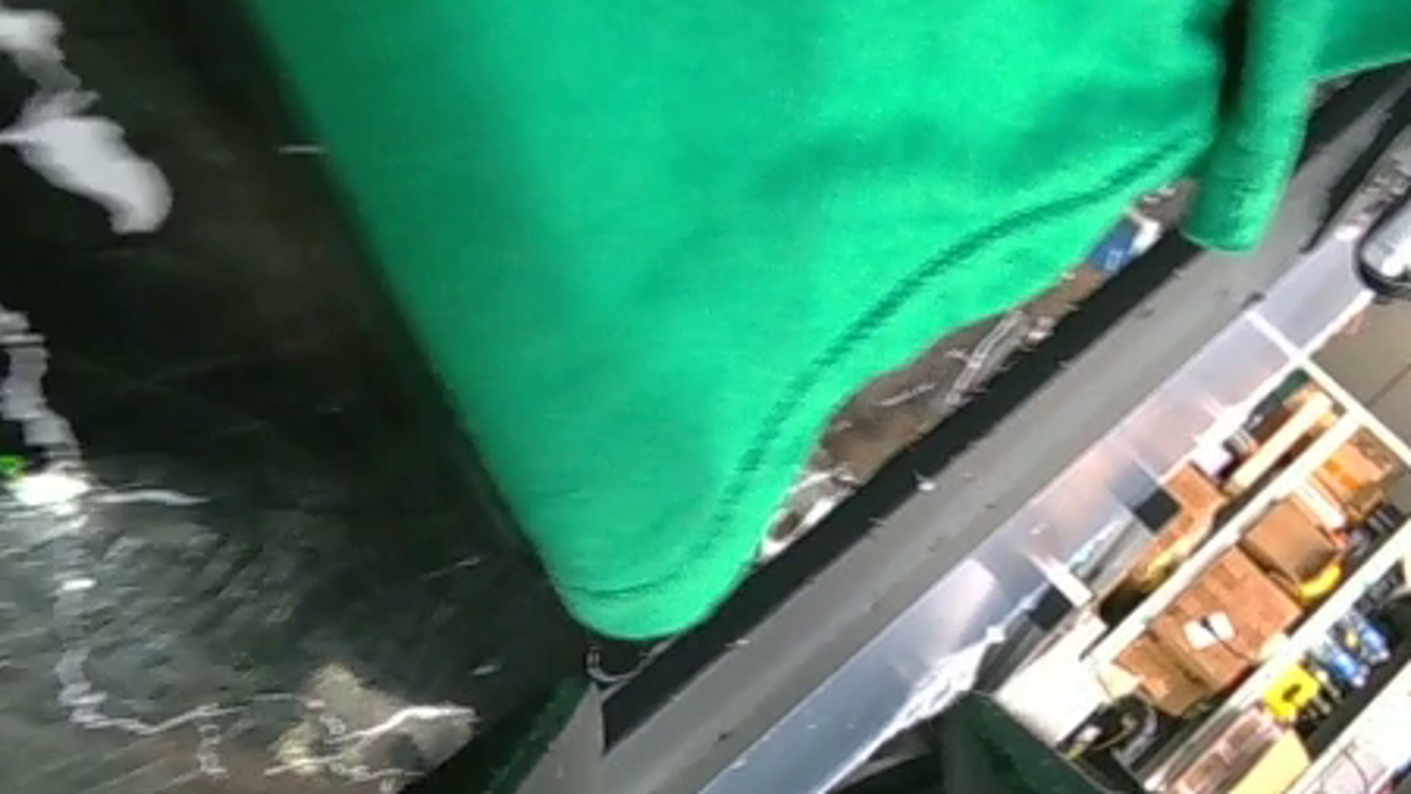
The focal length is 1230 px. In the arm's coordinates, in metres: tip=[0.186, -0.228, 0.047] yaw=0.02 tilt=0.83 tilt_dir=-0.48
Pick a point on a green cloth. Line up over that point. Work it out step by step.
Green cloth: pixel (707, 92)
Going straight down, the gripper lands at: (654, 588)
Gap right in the image ≈ 0.021 m
Gap up in the image ≈ 0.068 m
Image right, in the arm's axes = (cos(yaw), sin(yaw)) = (cos(0.02), sin(0.02)) = (1.000, 0.020)
Image up, in the arm's axes = (-sin(yaw), cos(yaw)) = (-0.020, 1.000)
Move = gap right · image right + gap up · image up = 0.021 · (1.000, 0.020) + 0.068 · (-0.020, 1.000) = (0.020, 0.068) m
Goal = tip + move = (0.186, -0.228) + (0.020, 0.068) = (0.206, -0.160) m
Length of the move = √(0.020² + 0.068²) = 0.071 m
Lined up before the move (within 0.02 m)? 0.071 ≥ 0.02, so no
